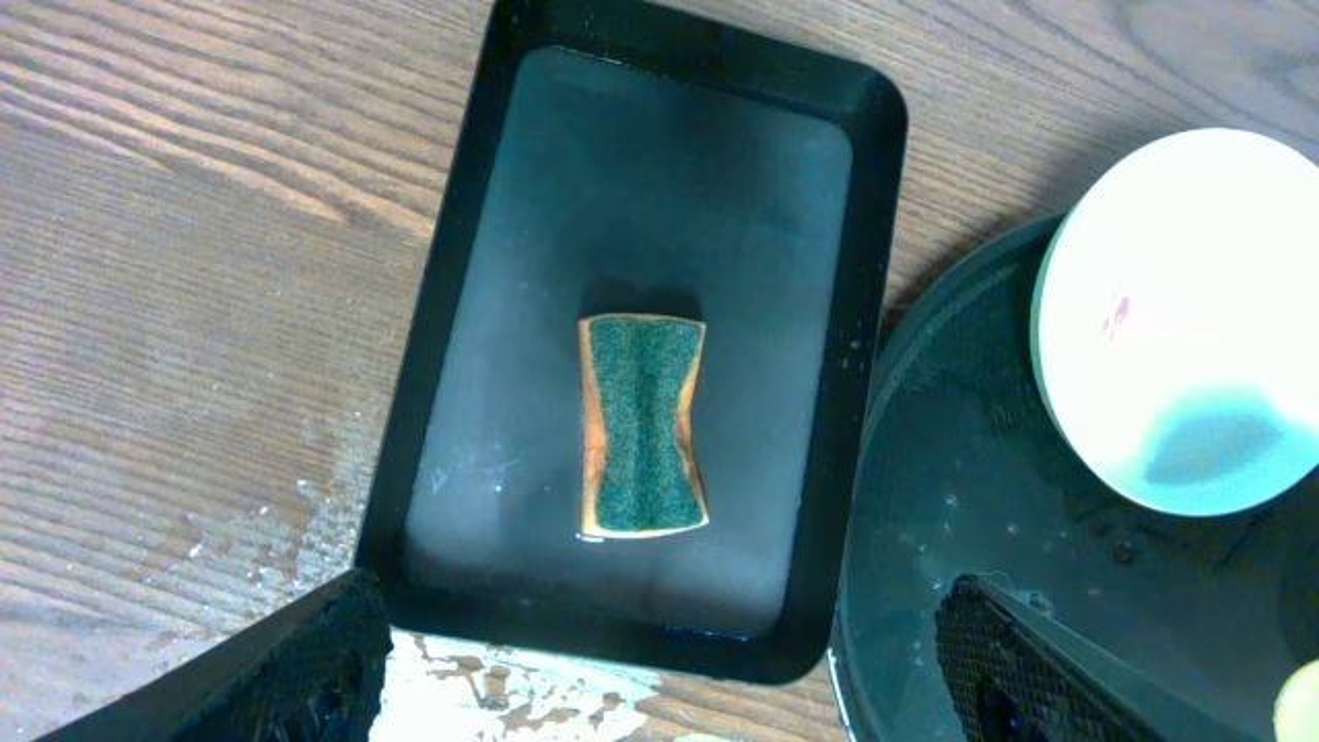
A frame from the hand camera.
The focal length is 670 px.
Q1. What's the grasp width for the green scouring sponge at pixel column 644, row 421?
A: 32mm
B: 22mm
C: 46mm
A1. C: 46mm

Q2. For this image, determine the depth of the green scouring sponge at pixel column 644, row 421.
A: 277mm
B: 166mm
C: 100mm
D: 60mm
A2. A: 277mm

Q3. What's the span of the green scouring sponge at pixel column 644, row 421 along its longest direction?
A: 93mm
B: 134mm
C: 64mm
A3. A: 93mm

